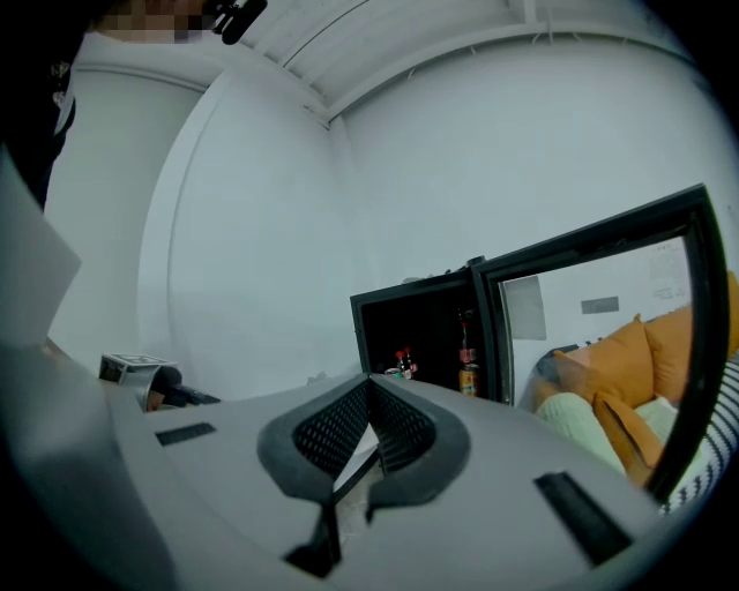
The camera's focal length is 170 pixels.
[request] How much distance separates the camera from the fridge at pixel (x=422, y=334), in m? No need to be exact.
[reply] 0.59
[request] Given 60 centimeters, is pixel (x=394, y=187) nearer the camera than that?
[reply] Nope.
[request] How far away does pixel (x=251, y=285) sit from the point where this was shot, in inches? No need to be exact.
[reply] 23
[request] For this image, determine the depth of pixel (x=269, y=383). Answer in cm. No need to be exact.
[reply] 56
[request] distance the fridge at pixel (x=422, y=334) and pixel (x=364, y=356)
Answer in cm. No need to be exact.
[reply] 23
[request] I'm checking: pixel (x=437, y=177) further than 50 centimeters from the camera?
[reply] Yep.
